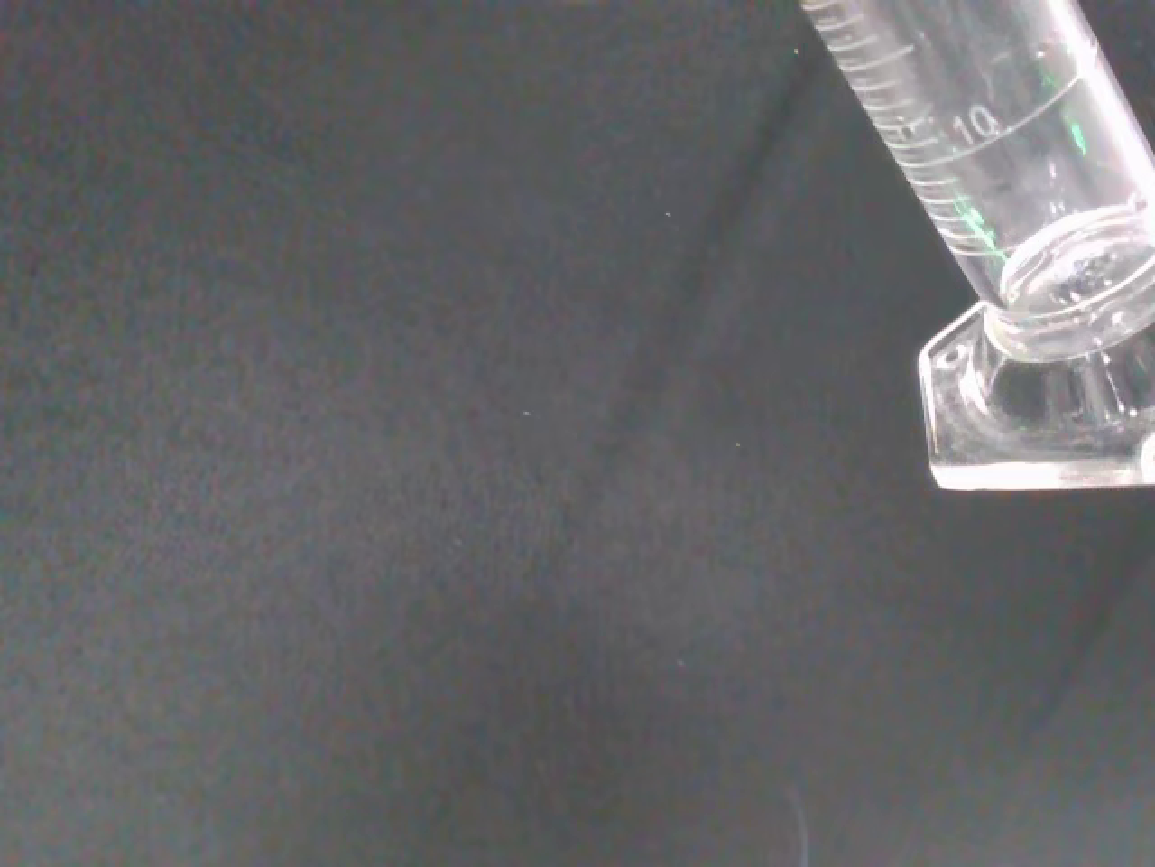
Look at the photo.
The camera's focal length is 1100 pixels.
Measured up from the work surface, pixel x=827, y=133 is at 0.0 centimetres.
